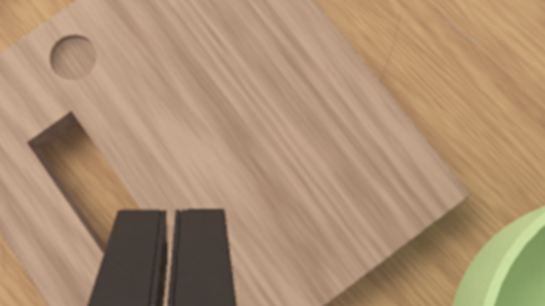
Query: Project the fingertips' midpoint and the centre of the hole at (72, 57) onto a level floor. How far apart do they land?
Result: 10 cm
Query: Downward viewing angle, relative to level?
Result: 81 degrees
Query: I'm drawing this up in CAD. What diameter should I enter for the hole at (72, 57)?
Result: 2 cm
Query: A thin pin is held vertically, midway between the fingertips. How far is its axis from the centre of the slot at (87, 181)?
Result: 6 cm
